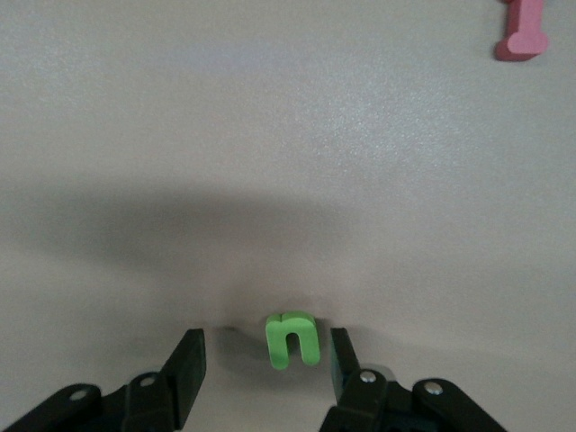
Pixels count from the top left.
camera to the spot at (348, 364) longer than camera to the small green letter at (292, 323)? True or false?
False
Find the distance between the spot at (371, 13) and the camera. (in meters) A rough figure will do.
0.15 m
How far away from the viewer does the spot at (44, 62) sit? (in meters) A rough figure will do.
0.15 m
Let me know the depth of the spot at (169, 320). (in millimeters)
162 mm
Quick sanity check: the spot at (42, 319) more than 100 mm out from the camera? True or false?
True
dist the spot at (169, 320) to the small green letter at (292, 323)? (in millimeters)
58 mm
